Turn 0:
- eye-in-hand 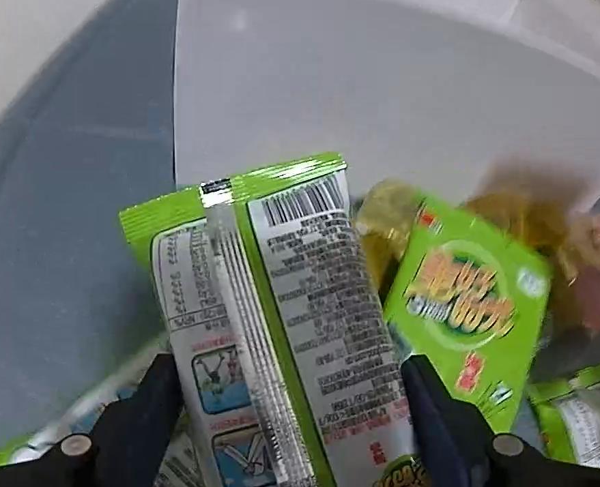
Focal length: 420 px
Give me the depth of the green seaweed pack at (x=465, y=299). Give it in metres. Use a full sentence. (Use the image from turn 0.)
Seen from the camera, the green seaweed pack at (x=465, y=299) lies at a depth of 0.156 metres.

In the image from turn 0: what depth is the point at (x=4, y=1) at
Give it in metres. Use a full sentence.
The point at (x=4, y=1) appears at a camera distance of 0.404 metres.

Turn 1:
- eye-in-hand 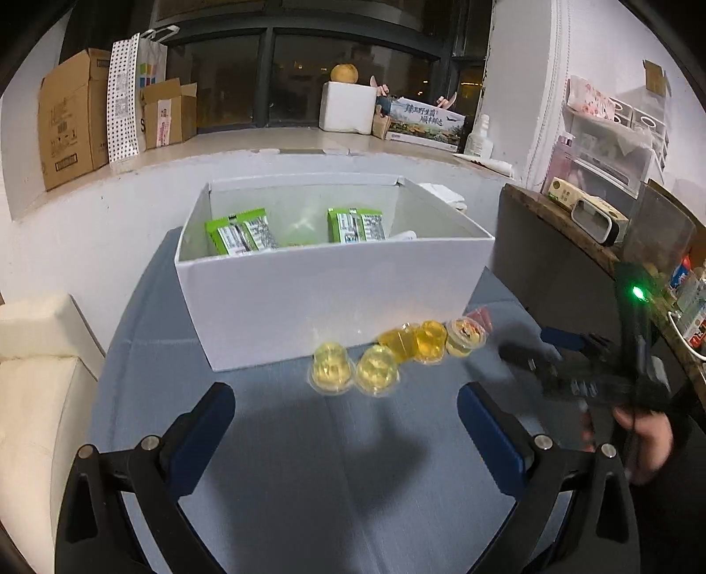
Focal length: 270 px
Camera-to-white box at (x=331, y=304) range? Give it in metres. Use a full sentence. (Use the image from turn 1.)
Relative to the camera, the white box at (x=331, y=304) sits at a depth of 0.218 metres.

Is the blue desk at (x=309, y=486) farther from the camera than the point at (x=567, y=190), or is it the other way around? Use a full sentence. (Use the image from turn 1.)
Of the blue desk at (x=309, y=486) and the point at (x=567, y=190), the camera is farther from the point at (x=567, y=190).

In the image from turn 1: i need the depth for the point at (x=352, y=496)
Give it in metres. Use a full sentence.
From the lens, the point at (x=352, y=496) is about 0.162 metres away.

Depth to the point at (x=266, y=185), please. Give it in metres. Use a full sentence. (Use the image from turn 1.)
Measured from the camera, the point at (x=266, y=185) is 0.319 metres away.

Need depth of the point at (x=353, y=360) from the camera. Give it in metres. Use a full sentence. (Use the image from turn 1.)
The point at (x=353, y=360) sits 0.259 metres from the camera.

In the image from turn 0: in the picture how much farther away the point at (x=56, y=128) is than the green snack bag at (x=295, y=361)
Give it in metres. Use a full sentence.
From the camera, the point at (x=56, y=128) is more distant than the green snack bag at (x=295, y=361) by 0.113 metres.

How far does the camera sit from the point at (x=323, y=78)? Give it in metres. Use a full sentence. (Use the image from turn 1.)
Measured from the camera, the point at (x=323, y=78) is 0.749 metres away.

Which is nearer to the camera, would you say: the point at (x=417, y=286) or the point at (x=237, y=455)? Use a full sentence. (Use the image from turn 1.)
Between the point at (x=417, y=286) and the point at (x=237, y=455), the one that comes first in depth is the point at (x=237, y=455).

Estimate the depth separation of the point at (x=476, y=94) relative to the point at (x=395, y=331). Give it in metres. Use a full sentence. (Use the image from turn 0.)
Along the depth axis, the point at (x=476, y=94) lies beyond the point at (x=395, y=331) by 0.028 metres.

